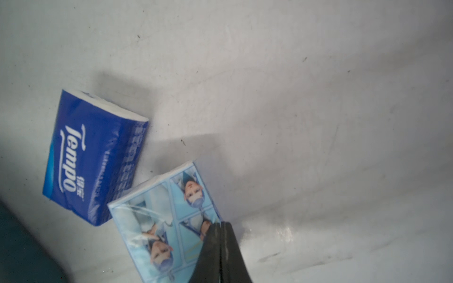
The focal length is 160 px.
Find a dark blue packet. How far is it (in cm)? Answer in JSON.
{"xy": [93, 156], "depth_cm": 9.9}
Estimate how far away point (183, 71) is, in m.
0.111
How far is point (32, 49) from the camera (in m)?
0.131
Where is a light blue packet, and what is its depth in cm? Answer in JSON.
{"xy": [159, 220], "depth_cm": 8.3}
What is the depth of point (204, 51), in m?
0.107
